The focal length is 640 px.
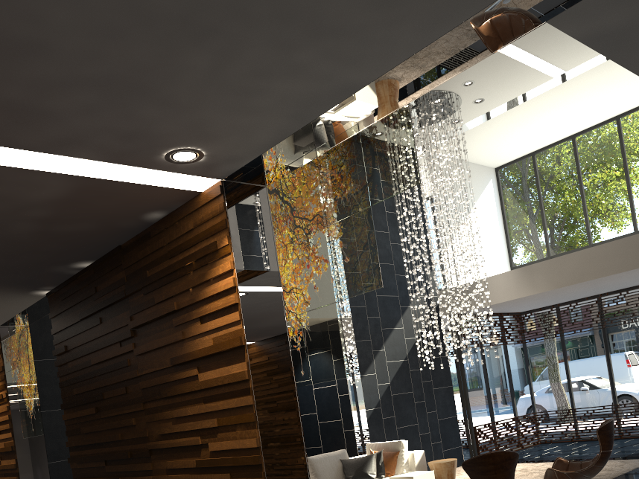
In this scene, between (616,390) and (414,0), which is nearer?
(414,0)

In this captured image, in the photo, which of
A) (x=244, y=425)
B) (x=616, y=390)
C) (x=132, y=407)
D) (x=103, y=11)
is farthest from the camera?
(x=616, y=390)

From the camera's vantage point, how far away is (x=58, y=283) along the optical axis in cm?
542

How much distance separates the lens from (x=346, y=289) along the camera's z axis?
185 inches

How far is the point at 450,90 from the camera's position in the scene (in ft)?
34.4

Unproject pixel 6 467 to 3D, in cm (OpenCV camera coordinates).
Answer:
(-335, 240, 660)

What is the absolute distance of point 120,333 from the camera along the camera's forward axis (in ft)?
15.2

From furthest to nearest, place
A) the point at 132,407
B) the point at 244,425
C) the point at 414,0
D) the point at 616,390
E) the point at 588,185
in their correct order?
the point at 588,185 → the point at 616,390 → the point at 132,407 → the point at 244,425 → the point at 414,0

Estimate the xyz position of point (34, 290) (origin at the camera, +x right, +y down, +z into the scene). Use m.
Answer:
(-2.40, 0.44, 5.53)

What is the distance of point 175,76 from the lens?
2.65 metres

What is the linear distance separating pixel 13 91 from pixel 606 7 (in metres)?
2.22

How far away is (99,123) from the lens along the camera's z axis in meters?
2.92

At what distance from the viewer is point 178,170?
3.52m

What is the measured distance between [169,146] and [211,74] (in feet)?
2.15

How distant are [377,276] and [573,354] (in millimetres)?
9482

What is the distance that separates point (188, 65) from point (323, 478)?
6267 mm

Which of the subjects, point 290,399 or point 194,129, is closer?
point 194,129

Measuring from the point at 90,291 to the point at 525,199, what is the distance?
10.6m

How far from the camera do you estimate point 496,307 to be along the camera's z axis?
38.8 feet

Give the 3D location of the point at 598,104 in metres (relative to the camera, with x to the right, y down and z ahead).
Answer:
(4.84, -2.28, 11.81)

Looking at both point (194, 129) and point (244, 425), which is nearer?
point (194, 129)

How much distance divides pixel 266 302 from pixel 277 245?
5.49ft

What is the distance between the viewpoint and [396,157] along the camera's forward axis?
4.42 m
